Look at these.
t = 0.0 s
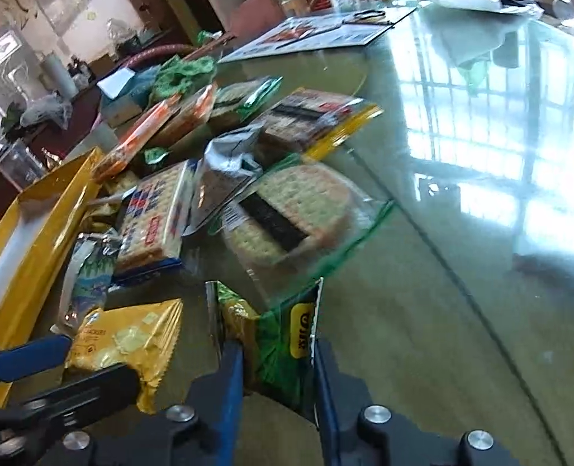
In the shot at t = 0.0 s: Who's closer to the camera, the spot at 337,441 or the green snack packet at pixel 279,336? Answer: The spot at 337,441
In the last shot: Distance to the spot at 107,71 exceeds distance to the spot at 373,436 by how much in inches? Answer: About 50.4 inches
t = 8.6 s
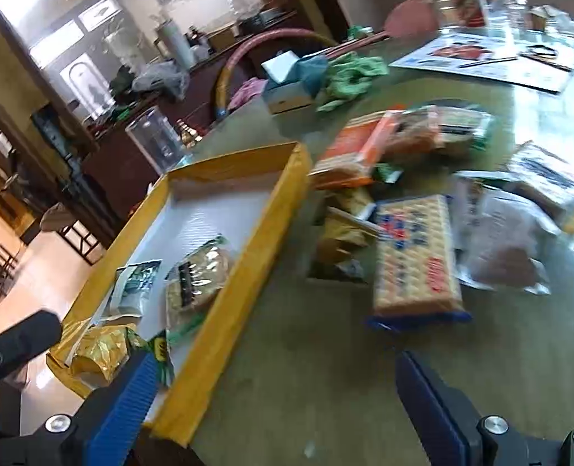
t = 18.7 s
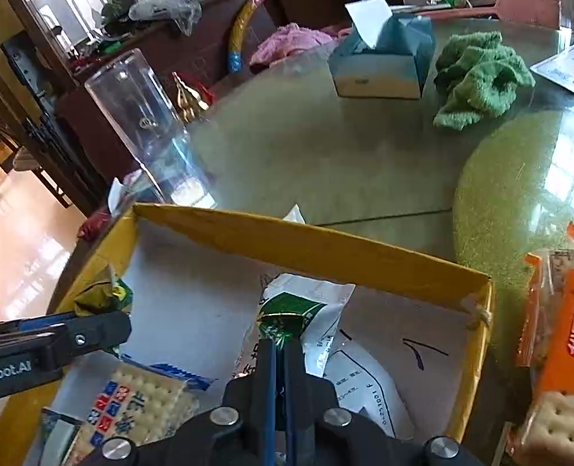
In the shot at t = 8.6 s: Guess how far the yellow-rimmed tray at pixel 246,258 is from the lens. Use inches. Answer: About 10.7 inches
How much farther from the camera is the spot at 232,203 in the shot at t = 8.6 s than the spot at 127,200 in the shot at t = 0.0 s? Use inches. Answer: 4.9 inches
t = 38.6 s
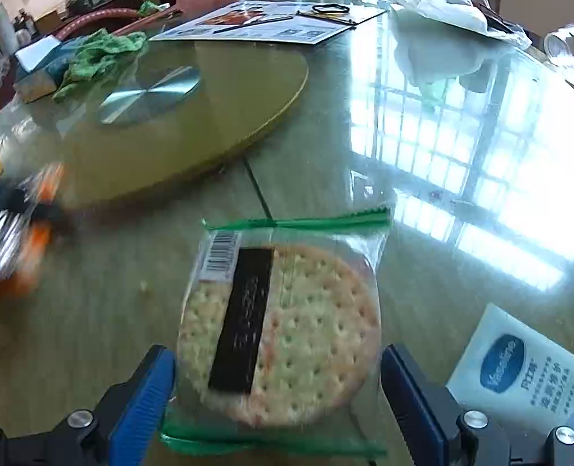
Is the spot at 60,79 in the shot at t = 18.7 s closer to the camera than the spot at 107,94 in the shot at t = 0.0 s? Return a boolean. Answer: False
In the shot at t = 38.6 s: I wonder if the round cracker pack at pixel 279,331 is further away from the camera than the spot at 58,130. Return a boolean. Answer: False
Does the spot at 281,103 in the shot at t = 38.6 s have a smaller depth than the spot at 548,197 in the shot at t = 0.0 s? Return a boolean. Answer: False
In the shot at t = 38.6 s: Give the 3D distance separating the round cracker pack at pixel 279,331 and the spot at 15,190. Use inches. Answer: About 5.1 inches
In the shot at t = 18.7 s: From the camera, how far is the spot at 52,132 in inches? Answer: About 37.5 inches
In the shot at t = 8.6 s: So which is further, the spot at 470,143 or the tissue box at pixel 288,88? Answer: The tissue box at pixel 288,88
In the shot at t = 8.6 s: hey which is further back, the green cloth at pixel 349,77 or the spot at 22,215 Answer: The spot at 22,215
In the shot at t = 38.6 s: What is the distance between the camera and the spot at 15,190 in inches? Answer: About 4.6 inches
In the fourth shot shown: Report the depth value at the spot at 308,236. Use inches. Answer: About 5.1 inches
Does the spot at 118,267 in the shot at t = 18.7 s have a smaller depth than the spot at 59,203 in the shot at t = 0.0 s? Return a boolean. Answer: True
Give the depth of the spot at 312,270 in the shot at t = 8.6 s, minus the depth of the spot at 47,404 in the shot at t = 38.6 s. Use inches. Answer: 5.0 inches
